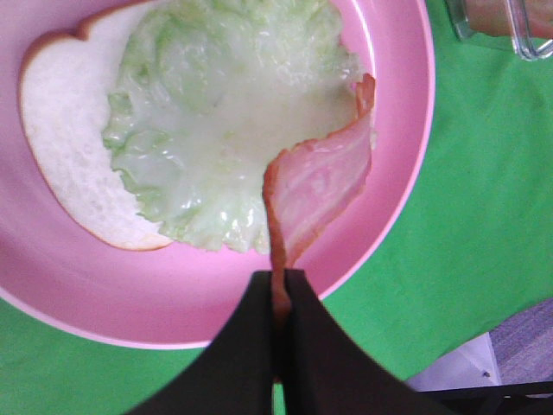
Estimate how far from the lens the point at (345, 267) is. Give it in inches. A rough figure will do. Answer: about 8 in
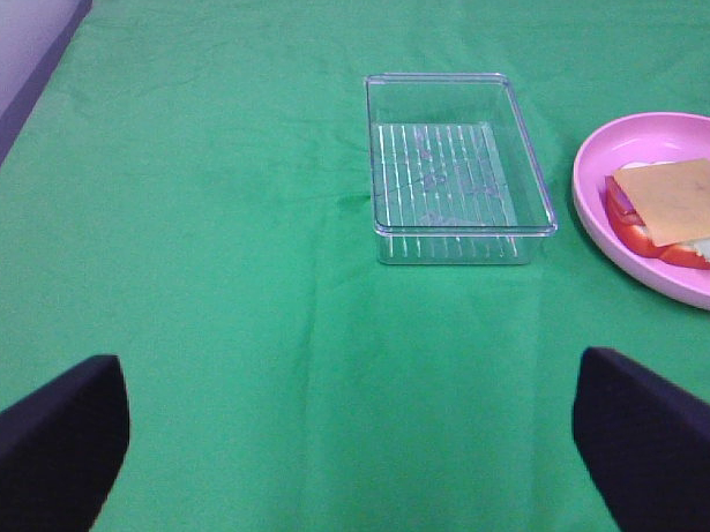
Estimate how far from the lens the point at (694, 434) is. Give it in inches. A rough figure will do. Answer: about 3 in
